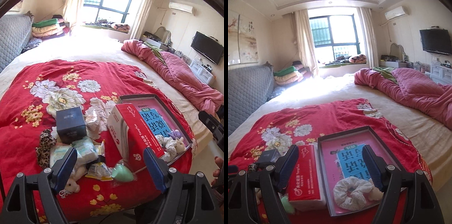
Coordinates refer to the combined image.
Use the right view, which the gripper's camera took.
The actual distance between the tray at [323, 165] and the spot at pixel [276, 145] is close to 26cm.
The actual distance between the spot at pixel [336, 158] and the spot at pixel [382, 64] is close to 320cm.
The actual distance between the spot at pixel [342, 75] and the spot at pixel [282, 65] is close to 171cm.
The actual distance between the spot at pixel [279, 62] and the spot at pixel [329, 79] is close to 171cm.
